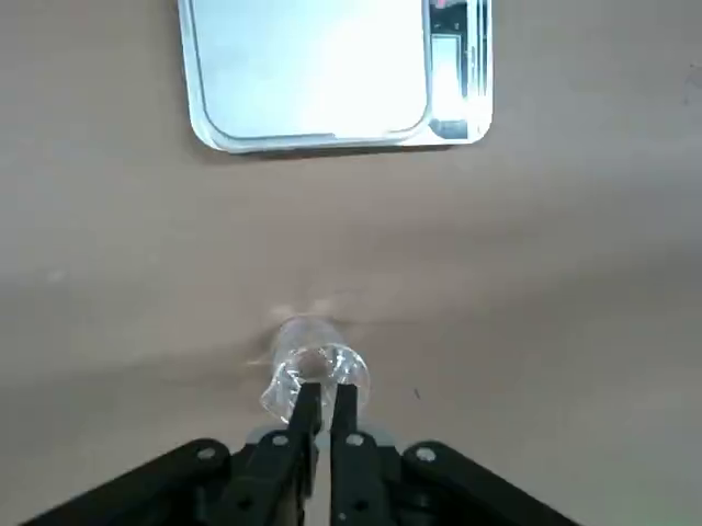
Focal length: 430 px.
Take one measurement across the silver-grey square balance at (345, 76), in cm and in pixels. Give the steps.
True size ≈ 20.1 cm
Endpoints: (185, 76), (491, 76)
Apparent size = 491 - 185 = 306 px
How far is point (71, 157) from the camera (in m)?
0.264
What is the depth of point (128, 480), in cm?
9.3
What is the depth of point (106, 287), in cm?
28.0
